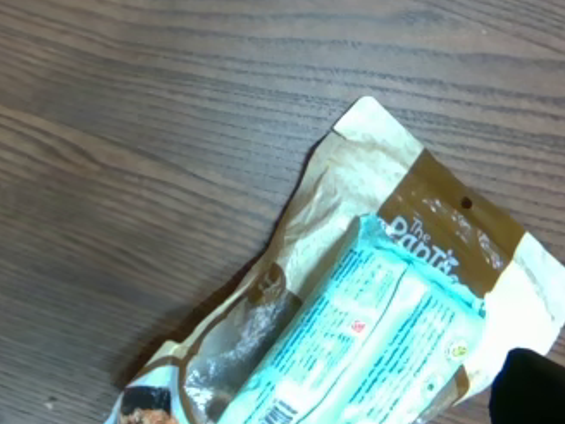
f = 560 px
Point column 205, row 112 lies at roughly 29 cm from the camera.
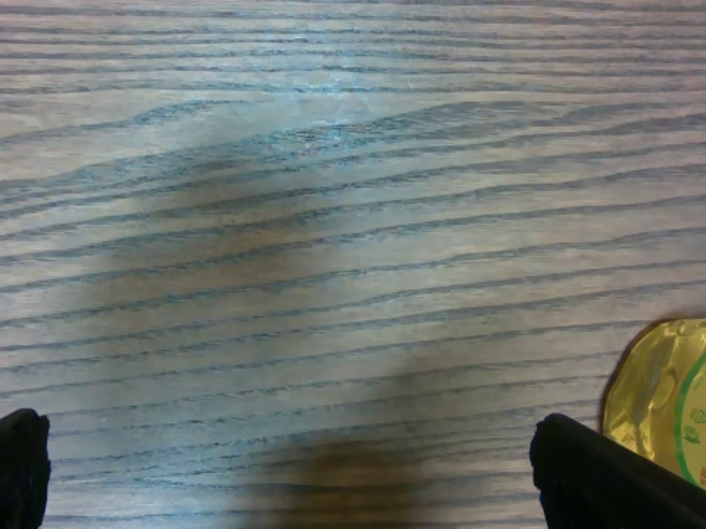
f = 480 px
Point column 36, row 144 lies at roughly 13 cm from the camera.
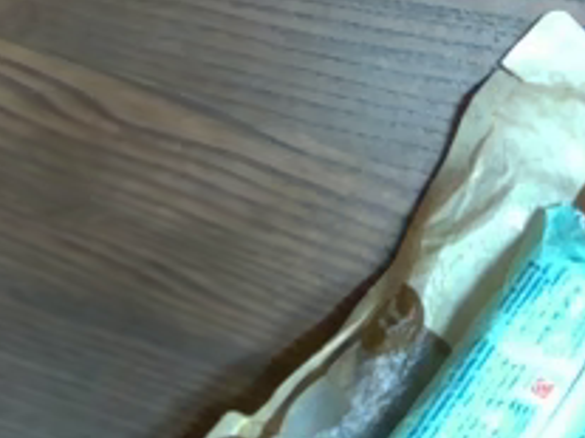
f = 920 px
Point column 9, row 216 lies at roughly 30 cm from the camera.
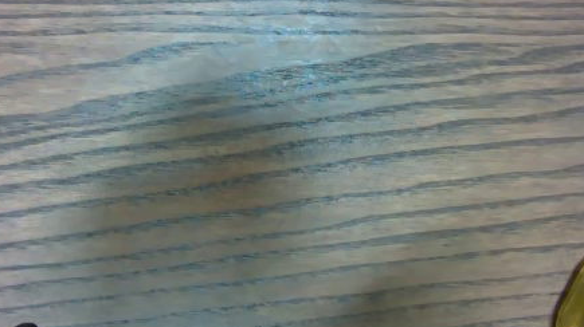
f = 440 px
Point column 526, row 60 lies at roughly 16 cm from the camera.
